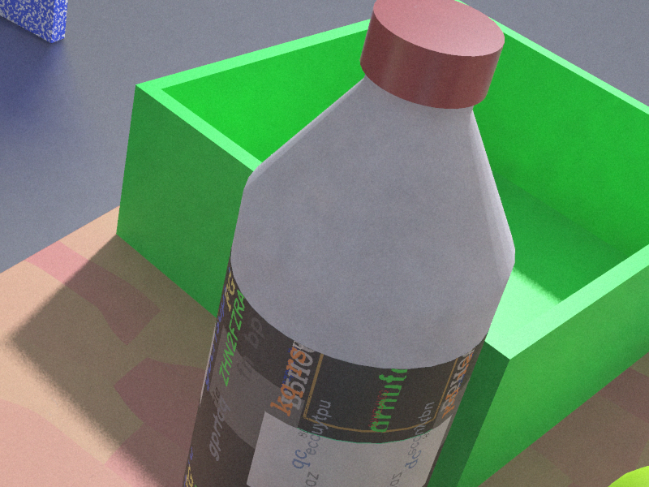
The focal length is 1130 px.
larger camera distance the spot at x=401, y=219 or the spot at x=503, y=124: spot at x=503, y=124
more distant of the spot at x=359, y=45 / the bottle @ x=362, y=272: spot at x=359, y=45
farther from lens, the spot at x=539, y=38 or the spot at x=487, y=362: spot at x=539, y=38
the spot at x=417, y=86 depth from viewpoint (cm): 24.3
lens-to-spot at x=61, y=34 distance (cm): 251.1
